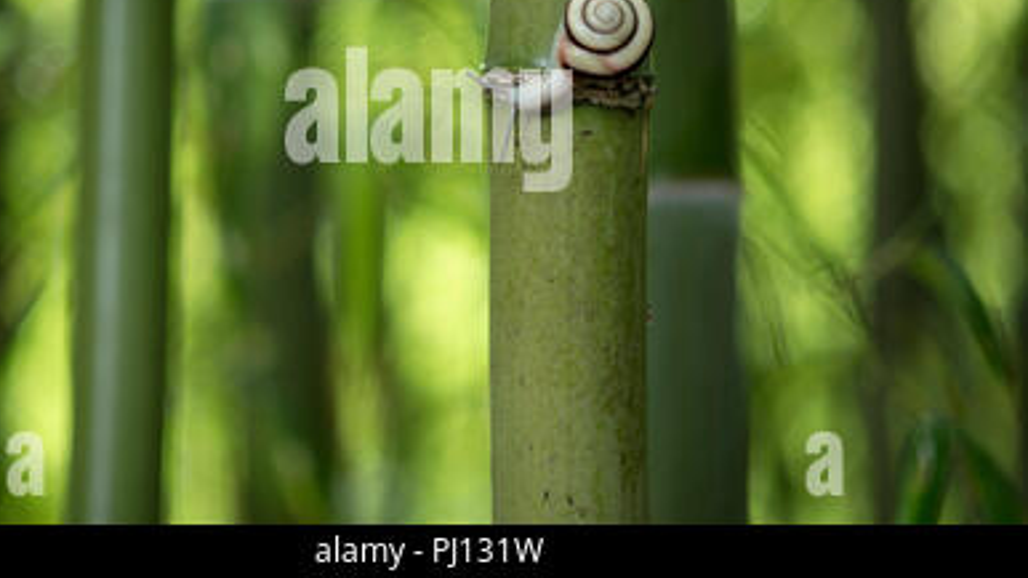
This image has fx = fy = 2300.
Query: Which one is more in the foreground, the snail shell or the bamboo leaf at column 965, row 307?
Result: The snail shell
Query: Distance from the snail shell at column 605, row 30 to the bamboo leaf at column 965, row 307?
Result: 21.2 centimetres
